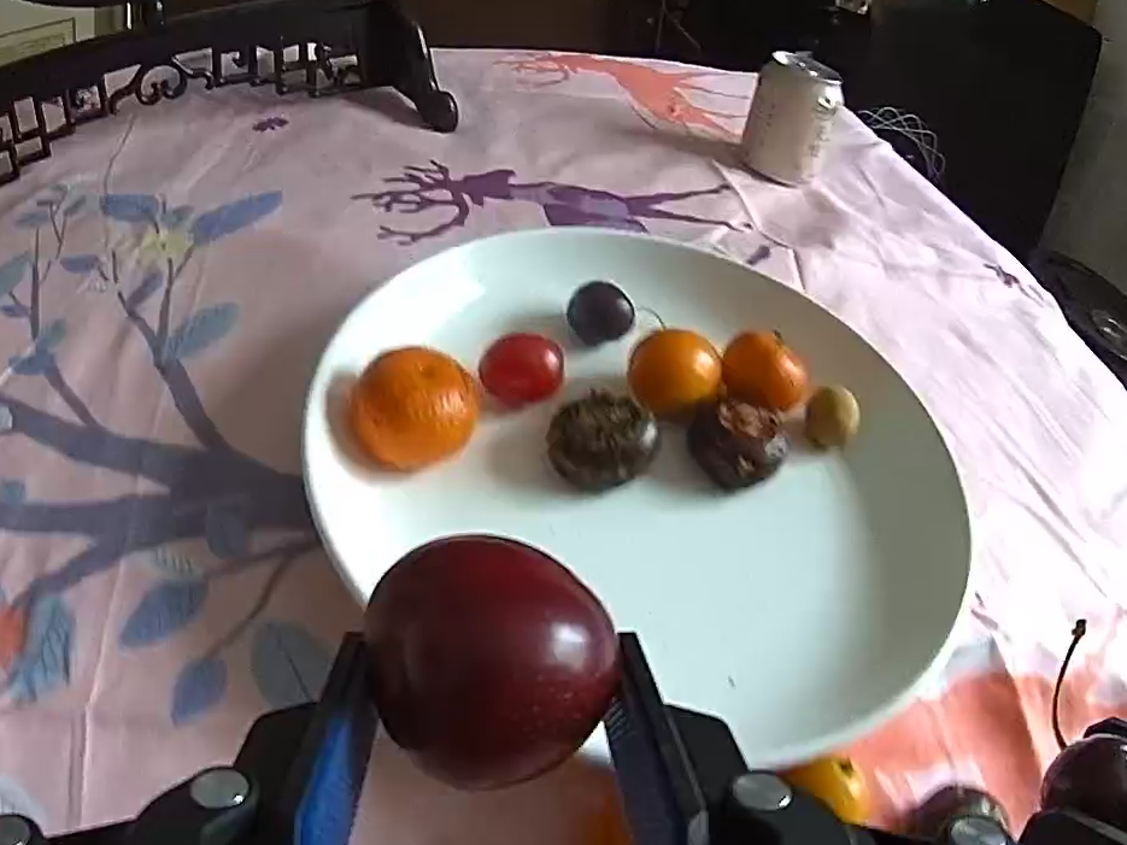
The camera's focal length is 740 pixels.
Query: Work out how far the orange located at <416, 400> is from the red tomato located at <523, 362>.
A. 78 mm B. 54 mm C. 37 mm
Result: B
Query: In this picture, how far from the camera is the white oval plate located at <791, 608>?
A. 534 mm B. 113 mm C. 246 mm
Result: C
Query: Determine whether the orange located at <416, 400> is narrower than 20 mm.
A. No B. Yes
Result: A
